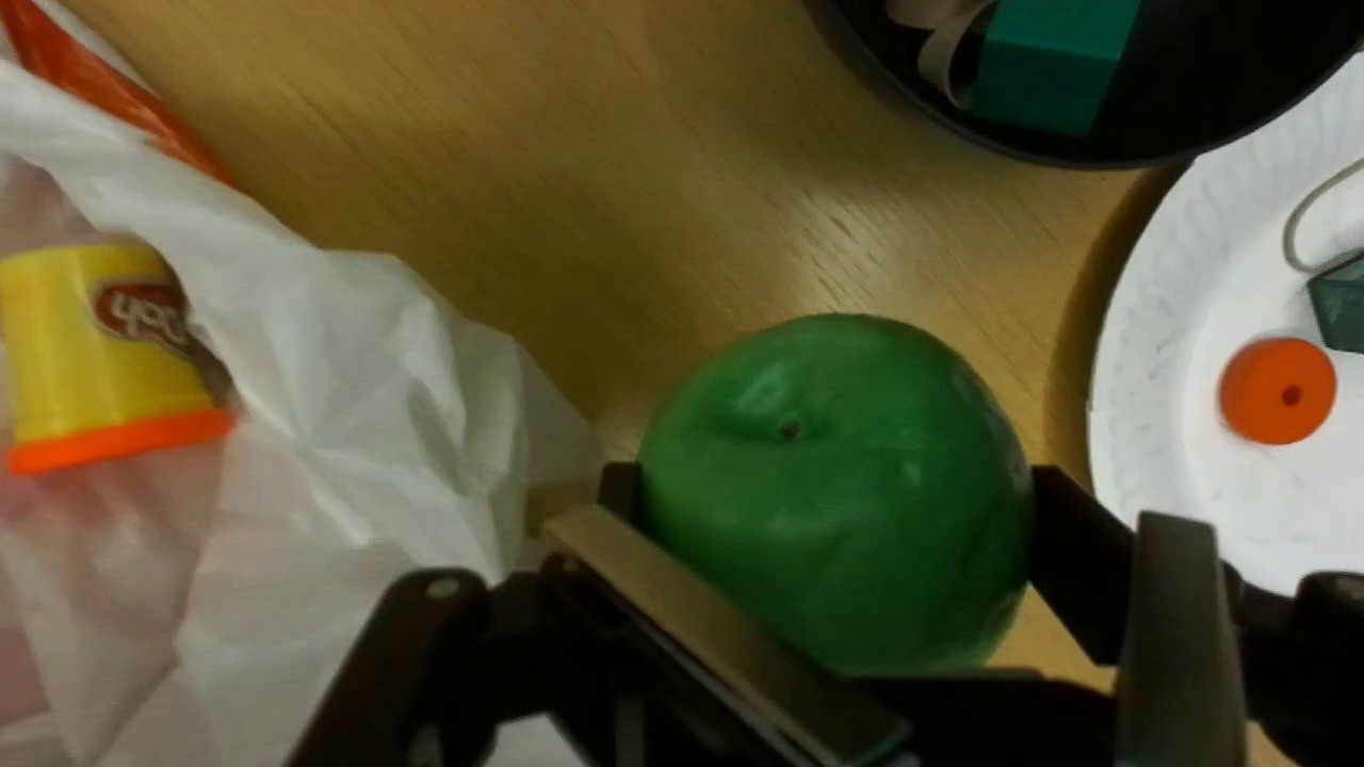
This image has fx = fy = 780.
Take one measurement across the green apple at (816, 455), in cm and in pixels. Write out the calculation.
Real size ~ 7.1 cm
Edge pixels: (704, 366), (1015, 614)
Size in pixels = sqrt((1015 - 704)**2 + (614 - 366)**2) = 398 px
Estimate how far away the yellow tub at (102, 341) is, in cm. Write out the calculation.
Real size ~ 5.6 cm
Edge pixels: (84, 245), (123, 455)
Size in pixels = sqrt((123 - 84)**2 + (455 - 245)**2) = 214 px
Depth = focal length * real size / size in pixels = 780 * 5.6 / 214 = 20.4 cm
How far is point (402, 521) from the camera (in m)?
0.17
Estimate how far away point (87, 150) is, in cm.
18.8
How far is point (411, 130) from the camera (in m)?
0.24
